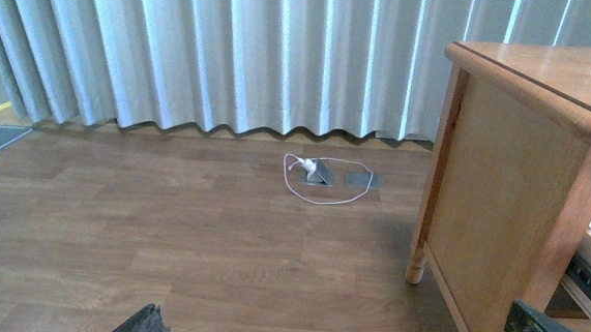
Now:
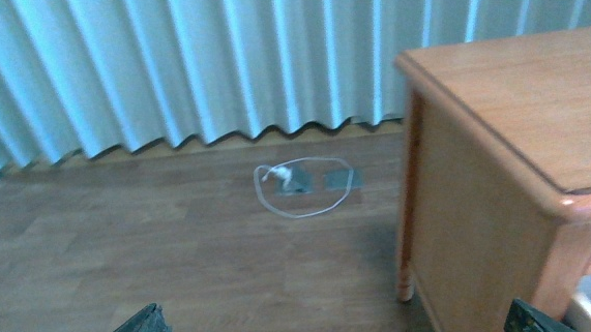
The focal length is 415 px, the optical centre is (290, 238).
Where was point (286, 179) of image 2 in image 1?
[311, 171]
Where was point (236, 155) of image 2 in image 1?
[264, 146]
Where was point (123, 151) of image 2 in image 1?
[155, 127]
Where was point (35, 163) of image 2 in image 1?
[71, 123]
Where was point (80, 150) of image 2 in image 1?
[114, 119]
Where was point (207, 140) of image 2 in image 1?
[238, 130]
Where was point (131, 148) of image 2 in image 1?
[163, 126]
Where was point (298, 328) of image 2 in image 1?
[311, 291]
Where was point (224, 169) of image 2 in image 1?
[251, 155]
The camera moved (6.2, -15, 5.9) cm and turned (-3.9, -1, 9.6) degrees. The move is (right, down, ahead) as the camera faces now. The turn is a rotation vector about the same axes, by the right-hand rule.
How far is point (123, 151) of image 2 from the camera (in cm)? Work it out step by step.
Match in image 1: (155, 127)
Lens distortion: small
Without the rotation = (155, 127) rotated by (3.9, 1, -9.6) degrees = (141, 121)
Disparity in y = 121 - 151 = -30 px
Pixels from centre = 121 - 238 = -117 px
Depth = (focal length · move down - pixels from centre · move ahead) / disparity = (415 · (-15) - (-117) · 5.9) / (-30) = (-6225 - (-690.3)) / (-30) = -5534.7 / (-30) = 184.5 cm
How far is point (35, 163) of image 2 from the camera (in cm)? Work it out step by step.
Match in image 1: (71, 123)
Lens distortion: small
Without the rotation = (71, 123) rotated by (3.9, 1, -9.6) degrees = (58, 132)
Disparity in y = 132 - 163 = -31 px
Pixels from centre = 132 - 238 = -106 px
Depth = (focal length · move down - pixels from centre · move ahead) / disparity = (415 · (-15) - (-106) · 5.9) / (-31) = (-6225 - (-625.4)) / (-31) = -5599.6 / (-31) = 180.6 cm
